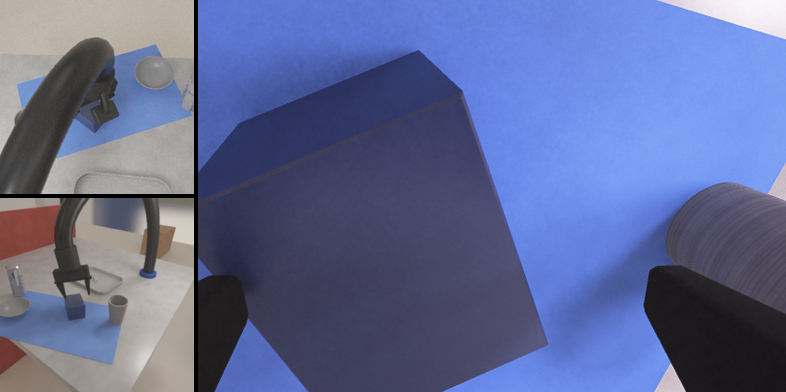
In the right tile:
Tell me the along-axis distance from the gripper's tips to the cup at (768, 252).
approx. 54 millimeters
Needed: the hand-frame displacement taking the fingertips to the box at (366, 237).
left: 17 millimeters / up: 8 millimeters / forward: 8 millimeters
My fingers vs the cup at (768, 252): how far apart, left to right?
right: 114 millimeters
